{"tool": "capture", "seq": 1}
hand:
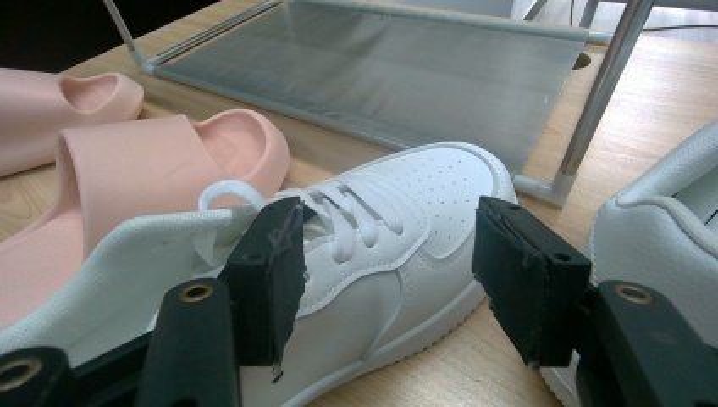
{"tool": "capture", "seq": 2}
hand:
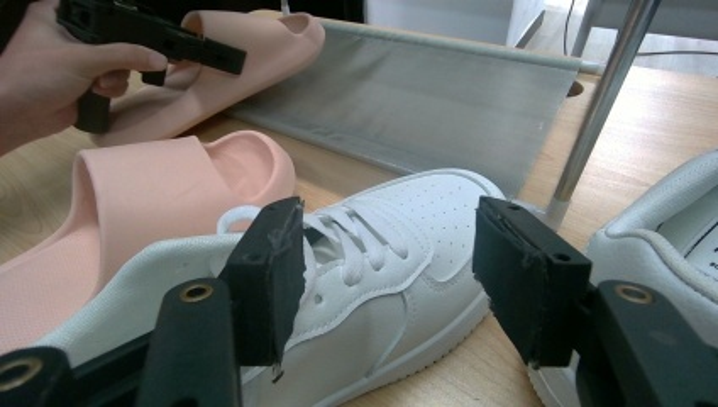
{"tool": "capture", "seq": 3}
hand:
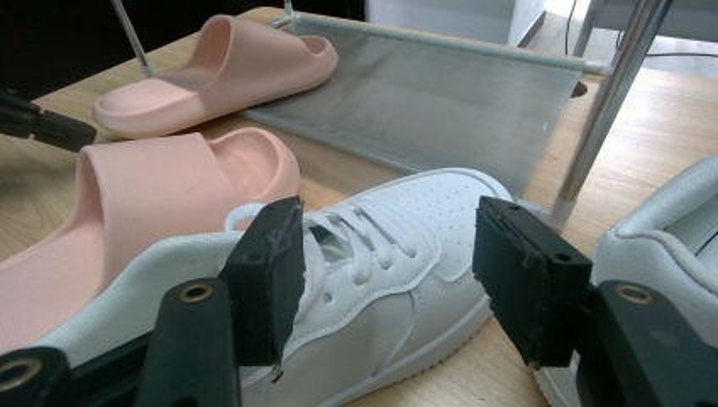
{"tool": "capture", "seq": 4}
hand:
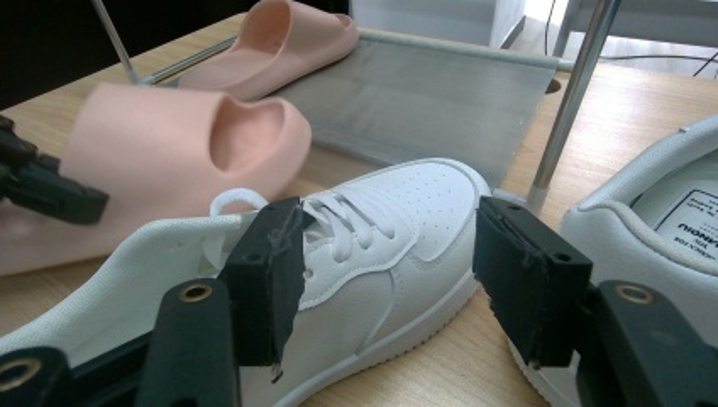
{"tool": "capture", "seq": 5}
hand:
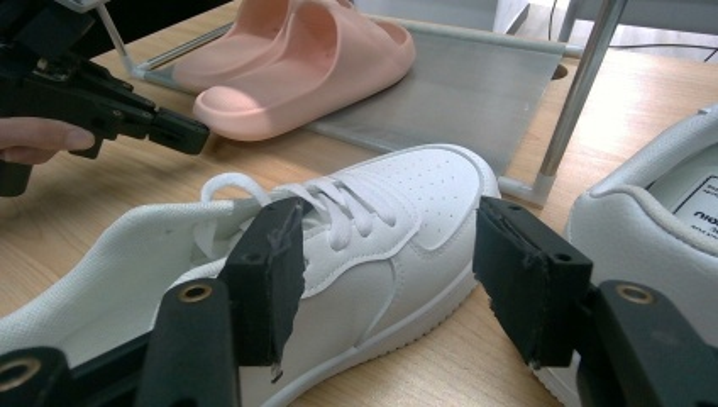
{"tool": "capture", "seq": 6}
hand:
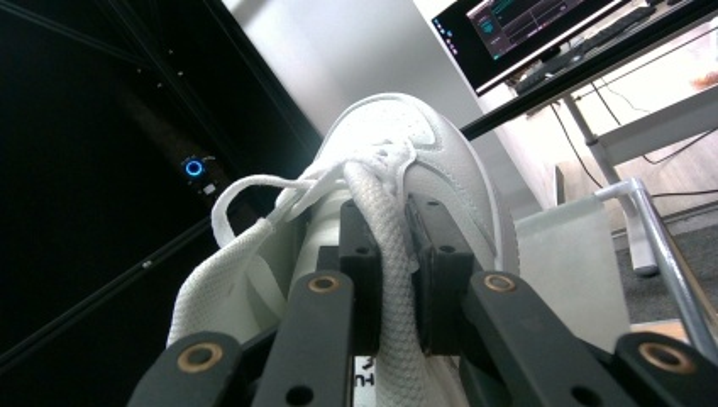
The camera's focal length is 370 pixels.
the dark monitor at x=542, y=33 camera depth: 53 in
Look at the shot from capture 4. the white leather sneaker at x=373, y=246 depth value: 6 in
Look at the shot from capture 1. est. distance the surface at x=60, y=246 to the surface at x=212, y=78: 10 in
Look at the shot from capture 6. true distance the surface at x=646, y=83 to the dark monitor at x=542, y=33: 25 in
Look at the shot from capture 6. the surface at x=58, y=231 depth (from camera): 42 in
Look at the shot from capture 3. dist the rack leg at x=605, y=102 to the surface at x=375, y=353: 7 in
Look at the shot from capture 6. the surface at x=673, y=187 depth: 60 in
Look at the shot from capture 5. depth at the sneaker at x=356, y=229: 6 in
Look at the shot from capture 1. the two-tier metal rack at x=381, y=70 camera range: 15 in
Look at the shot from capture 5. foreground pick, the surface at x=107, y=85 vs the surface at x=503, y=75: The surface at x=107, y=85
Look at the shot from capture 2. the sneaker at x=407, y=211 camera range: 7 in
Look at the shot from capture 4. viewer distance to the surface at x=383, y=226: 7 in
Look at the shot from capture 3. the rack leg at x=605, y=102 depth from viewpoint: 7 in
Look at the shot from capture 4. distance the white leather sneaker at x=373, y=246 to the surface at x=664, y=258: 4 in
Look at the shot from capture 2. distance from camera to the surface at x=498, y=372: 7 in
